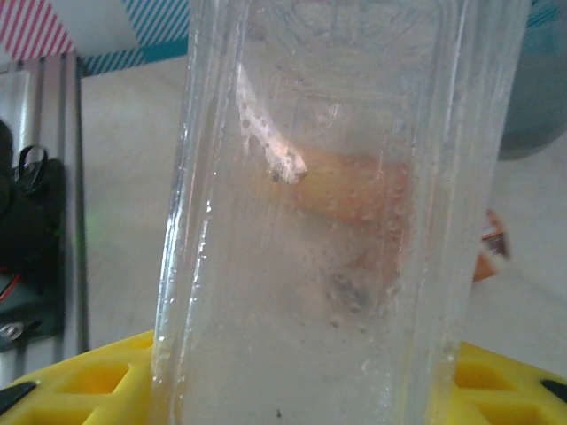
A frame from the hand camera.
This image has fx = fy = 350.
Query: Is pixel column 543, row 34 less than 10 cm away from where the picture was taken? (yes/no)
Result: No
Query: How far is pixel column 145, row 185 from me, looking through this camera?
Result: 37.1 cm
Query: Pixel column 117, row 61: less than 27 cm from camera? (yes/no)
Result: No
